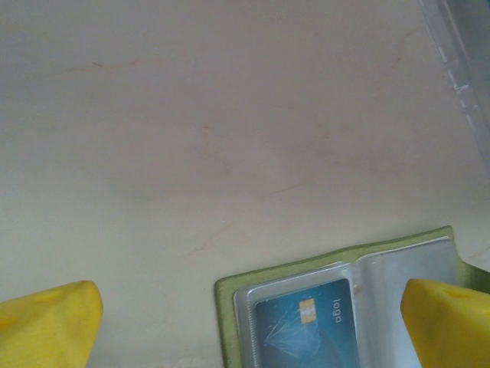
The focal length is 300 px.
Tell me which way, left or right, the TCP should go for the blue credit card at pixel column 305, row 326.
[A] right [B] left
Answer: [A] right
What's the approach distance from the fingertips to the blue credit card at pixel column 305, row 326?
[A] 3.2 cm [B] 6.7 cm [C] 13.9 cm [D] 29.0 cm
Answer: [A] 3.2 cm
